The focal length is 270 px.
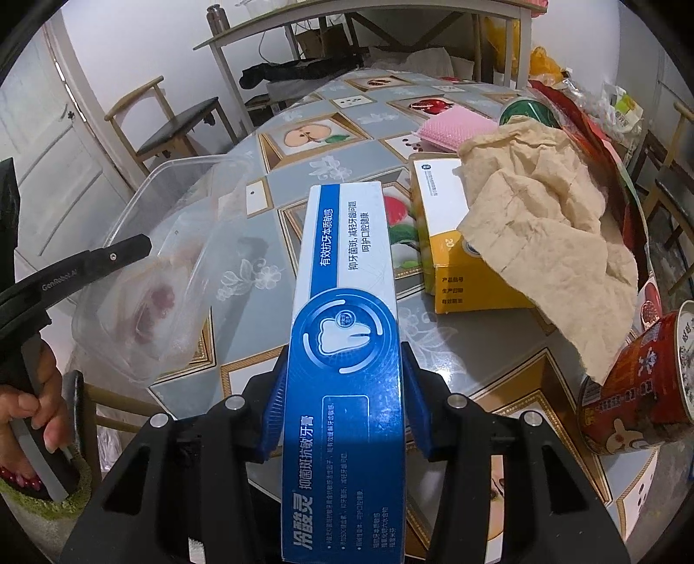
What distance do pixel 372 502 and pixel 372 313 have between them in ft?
0.246

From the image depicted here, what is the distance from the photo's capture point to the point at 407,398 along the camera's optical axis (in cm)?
9.5

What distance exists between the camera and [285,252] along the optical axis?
0.211 meters

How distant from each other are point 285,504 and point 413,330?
0.392 ft

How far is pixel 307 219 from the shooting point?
0.480 ft

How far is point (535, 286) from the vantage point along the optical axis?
0.280ft

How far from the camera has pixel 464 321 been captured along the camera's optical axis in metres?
0.154

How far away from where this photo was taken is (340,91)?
1.407ft

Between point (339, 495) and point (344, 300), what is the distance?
0.079 meters

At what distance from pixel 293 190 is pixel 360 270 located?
0.170 metres

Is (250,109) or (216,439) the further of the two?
(250,109)

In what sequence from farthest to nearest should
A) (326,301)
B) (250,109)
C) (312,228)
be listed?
(250,109) > (312,228) > (326,301)

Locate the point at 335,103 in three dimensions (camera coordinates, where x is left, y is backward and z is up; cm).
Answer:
(1.5, -39.0, 32.3)

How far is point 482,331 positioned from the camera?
0.148 meters

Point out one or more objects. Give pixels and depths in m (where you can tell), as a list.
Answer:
- pink sponge (456, 130): 0.231 m
- crumpled brown paper (542, 226): 0.091 m
- red can (638, 391)
- blue toothpaste box (347, 330): 0.108 m
- yellow box (456, 260): 0.141 m

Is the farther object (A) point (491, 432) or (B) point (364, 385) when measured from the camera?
(B) point (364, 385)

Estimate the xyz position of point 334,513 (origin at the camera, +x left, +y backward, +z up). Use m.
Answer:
(0.003, -0.067, -0.078)

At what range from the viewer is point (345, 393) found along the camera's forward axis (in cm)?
9.4
